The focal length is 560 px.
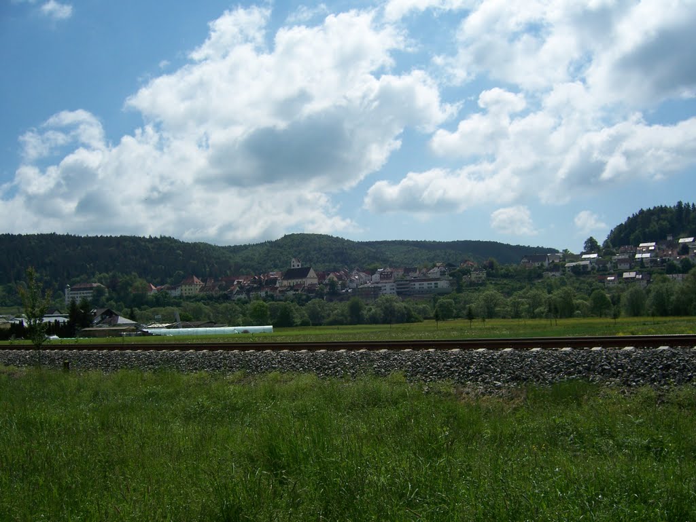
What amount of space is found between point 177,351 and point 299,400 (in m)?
13.3

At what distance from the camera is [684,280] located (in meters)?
68.5

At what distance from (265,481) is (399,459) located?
1.67 meters

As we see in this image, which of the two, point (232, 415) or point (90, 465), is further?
point (232, 415)

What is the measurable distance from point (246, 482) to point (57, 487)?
2.66m

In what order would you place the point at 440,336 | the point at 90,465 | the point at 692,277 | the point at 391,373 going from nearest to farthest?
the point at 90,465 < the point at 391,373 < the point at 440,336 < the point at 692,277

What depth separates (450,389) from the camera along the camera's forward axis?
12.9m

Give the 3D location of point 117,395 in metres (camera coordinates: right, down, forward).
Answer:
(-6.12, 3.57, 14.76)

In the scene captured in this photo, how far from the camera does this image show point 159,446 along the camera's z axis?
870 cm

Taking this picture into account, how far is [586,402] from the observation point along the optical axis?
436 inches

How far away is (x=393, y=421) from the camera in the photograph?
9094 mm

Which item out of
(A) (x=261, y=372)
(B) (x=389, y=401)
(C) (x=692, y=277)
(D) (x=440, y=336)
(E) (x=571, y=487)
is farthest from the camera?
(C) (x=692, y=277)

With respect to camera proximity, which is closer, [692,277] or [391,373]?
[391,373]

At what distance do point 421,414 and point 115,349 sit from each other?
21725 mm

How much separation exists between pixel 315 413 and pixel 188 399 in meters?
4.96

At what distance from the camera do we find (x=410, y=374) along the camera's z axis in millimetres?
15109

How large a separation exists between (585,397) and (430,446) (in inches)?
204

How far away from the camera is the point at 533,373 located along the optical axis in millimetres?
13398

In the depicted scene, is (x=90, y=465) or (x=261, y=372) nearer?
(x=90, y=465)

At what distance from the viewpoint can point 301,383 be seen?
14.7 m

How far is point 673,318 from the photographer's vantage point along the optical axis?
5269 centimetres

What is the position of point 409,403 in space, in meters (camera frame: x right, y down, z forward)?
(1.19, 2.76, 10.77)

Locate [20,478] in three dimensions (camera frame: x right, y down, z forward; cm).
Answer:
(-455, 302, 772)
